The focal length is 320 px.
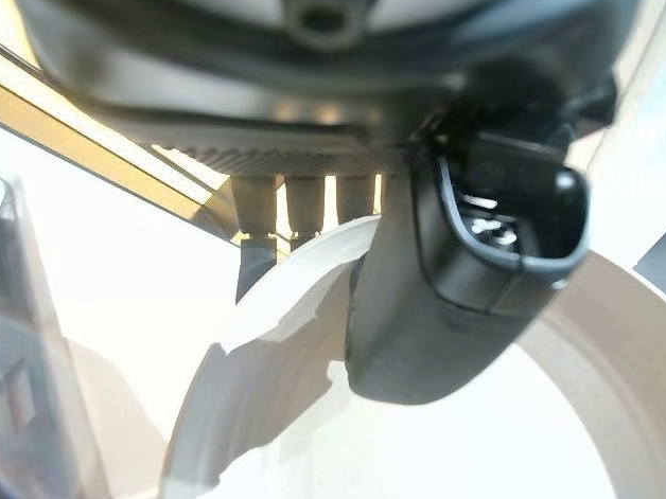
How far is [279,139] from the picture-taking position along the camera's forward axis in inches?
2.45

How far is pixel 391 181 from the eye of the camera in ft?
0.226

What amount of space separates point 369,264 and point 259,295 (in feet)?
0.141

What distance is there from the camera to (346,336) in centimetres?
9.5

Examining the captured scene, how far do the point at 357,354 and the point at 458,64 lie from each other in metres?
0.068

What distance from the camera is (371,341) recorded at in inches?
2.99

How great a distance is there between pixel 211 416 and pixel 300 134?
0.087m

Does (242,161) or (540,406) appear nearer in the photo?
(242,161)

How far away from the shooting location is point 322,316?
0.114 meters

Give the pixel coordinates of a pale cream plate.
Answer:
(258, 419)

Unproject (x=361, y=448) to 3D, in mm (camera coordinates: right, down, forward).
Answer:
(10, 69, 110)

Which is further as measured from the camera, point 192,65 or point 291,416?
point 291,416

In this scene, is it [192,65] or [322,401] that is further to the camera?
[322,401]

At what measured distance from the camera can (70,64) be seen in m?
0.050

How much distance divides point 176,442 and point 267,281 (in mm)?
51

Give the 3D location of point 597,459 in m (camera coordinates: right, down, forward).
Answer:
(0.095, 0.075, 0.109)

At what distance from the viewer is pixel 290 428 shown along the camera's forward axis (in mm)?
111

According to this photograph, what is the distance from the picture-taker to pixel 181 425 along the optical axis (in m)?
0.094
